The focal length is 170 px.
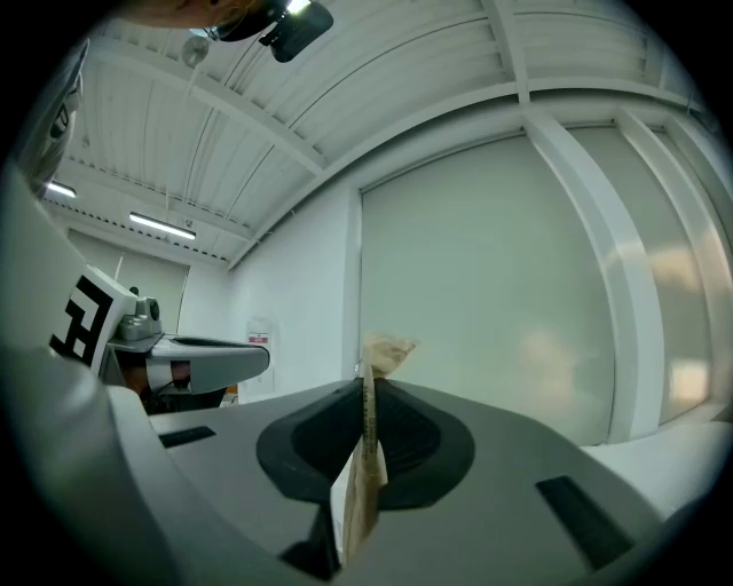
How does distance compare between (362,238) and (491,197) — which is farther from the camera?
(362,238)

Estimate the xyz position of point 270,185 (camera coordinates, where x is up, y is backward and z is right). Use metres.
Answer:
(1.339, -1.804, -1.213)

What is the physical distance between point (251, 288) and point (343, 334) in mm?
2206

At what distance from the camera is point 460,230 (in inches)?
38.18

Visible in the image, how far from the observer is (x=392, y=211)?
132.9cm

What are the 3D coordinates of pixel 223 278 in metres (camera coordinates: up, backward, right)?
(0.354, -3.661, -3.659)

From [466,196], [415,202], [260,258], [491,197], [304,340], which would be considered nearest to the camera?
[491,197]

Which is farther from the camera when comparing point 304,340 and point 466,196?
point 304,340

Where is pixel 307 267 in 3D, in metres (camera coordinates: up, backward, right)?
(0.235, -1.542, -0.556)

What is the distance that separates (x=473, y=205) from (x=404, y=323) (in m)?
0.888

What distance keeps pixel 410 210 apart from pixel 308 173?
130.5 centimetres

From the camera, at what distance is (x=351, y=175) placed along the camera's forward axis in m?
1.525

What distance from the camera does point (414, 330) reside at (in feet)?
3.277

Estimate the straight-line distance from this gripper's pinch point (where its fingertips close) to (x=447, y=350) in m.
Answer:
0.906

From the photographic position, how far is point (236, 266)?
3.669 metres

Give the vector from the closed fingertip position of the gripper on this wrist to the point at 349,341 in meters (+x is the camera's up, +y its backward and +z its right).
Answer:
(-0.283, -1.045, -0.114)

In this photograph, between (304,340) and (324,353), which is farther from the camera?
(304,340)

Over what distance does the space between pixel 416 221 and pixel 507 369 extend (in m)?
1.074

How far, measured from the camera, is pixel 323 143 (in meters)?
1.366

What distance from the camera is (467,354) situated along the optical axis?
2.604ft

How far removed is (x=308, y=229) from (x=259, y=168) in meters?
0.982

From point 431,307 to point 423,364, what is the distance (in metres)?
0.332

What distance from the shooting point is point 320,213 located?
5.469 ft

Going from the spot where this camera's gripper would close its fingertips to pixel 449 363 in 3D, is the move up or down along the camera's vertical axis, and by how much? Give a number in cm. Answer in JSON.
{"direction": "down", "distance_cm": 32.4}

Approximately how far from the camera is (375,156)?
4.565 feet

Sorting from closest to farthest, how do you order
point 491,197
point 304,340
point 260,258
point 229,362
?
point 229,362
point 491,197
point 304,340
point 260,258

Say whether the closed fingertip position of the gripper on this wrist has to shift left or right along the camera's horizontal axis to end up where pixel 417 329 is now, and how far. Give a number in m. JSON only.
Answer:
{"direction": "right", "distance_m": 0.301}
